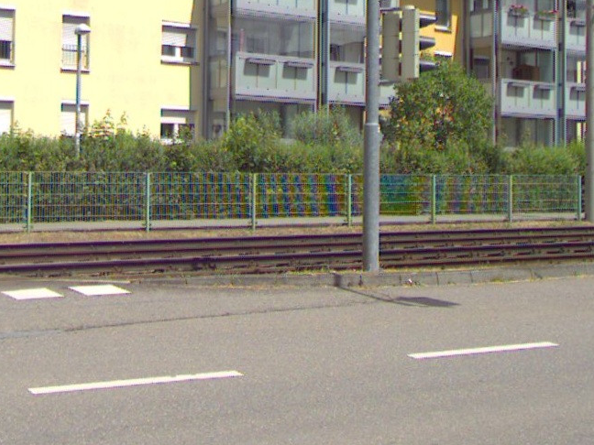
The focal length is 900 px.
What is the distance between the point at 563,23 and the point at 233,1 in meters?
16.8

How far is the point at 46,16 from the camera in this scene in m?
26.0

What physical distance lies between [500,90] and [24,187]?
25048 millimetres

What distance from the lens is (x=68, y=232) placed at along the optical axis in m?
16.1

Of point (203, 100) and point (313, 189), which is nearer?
point (313, 189)

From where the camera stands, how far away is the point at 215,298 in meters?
9.14

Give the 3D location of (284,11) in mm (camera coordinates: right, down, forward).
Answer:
(-418, -6664, 29798)

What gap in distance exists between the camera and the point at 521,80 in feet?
123

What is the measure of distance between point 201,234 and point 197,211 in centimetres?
465

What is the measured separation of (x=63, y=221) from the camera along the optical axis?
1717cm

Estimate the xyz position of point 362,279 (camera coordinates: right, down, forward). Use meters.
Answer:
(0.68, 0.61, 10.68)

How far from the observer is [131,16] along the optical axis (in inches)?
1103

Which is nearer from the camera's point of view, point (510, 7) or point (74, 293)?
point (74, 293)

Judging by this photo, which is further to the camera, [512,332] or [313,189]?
[313,189]

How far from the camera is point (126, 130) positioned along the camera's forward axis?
23596mm

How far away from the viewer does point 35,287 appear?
8956 mm

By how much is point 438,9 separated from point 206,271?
28462 millimetres

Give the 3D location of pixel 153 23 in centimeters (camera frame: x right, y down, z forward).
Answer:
(-459, -617, 2852)

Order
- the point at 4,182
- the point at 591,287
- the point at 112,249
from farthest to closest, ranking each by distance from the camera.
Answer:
the point at 4,182, the point at 112,249, the point at 591,287

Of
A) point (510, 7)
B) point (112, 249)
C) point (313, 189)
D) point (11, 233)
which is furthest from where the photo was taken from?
point (510, 7)

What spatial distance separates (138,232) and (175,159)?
387 cm

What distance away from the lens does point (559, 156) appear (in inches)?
1117

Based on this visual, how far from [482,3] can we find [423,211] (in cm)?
1966
